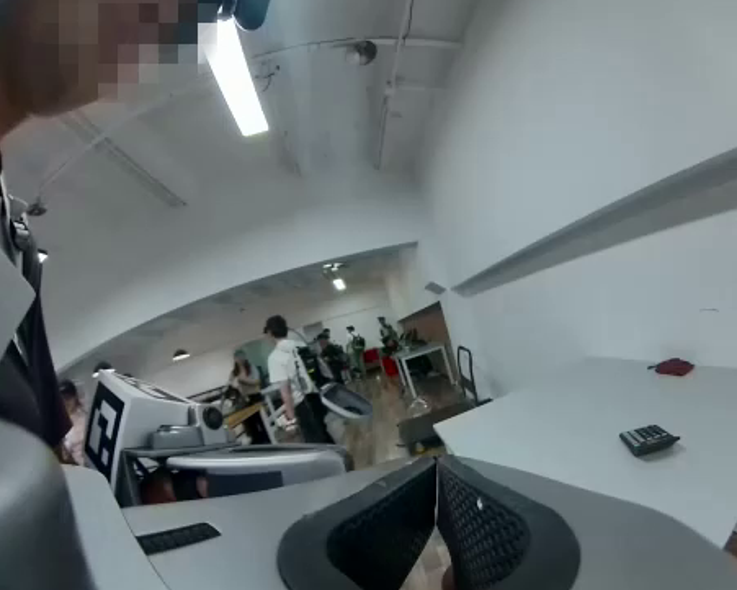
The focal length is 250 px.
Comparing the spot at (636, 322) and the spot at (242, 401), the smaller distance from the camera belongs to the spot at (636, 322).
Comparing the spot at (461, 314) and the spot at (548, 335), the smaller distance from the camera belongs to the spot at (548, 335).
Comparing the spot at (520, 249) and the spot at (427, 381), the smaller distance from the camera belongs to the spot at (520, 249).
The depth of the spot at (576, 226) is 0.811 m.
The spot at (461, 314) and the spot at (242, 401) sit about 2.404 m from each other.
